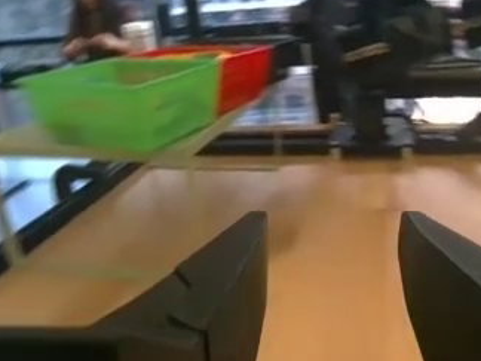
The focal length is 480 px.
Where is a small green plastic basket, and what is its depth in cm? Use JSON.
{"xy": [123, 106], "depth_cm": 37.7}
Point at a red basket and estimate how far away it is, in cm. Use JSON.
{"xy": [245, 64], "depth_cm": 50.2}
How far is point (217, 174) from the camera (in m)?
0.724
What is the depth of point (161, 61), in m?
0.472
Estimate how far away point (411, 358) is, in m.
0.341
